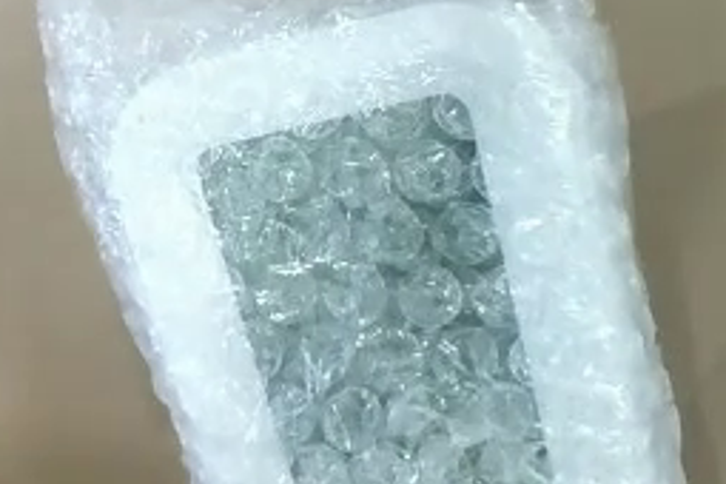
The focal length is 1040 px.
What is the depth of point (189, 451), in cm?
15.9
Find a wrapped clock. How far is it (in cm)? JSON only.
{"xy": [405, 442], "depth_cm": 15.6}
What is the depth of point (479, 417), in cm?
15.4
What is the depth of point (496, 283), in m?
0.15
